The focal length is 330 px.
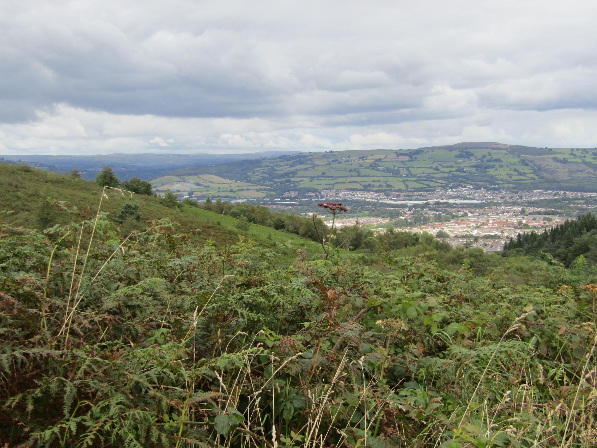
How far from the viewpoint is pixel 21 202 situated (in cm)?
2417

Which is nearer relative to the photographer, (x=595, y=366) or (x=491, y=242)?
(x=595, y=366)

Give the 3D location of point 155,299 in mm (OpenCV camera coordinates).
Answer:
(-1253, 661, 2912)

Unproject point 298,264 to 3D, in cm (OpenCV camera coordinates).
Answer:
(0, 40, 327)

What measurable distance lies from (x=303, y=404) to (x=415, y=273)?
118 inches

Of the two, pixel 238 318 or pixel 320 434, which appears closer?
pixel 320 434

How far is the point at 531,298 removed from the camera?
11.8 ft

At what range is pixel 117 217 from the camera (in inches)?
880

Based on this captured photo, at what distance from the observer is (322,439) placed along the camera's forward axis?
2.10 m

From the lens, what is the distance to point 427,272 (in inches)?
199

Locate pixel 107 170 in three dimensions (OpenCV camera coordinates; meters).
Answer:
(-26.60, -7.48, 46.53)

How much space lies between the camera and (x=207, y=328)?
2.69 m

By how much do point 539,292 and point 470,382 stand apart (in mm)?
2812

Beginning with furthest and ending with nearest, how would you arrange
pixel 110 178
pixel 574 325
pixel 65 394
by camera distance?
pixel 110 178, pixel 574 325, pixel 65 394

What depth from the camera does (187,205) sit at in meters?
53.9

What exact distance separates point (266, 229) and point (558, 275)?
44.3 m

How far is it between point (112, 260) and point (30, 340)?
126 cm

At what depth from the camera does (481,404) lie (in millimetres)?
2266

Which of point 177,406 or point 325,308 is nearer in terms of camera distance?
point 177,406

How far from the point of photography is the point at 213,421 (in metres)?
2.02

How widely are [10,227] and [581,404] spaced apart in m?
4.87

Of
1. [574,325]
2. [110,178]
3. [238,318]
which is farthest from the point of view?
[110,178]

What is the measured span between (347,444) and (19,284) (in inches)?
92.9
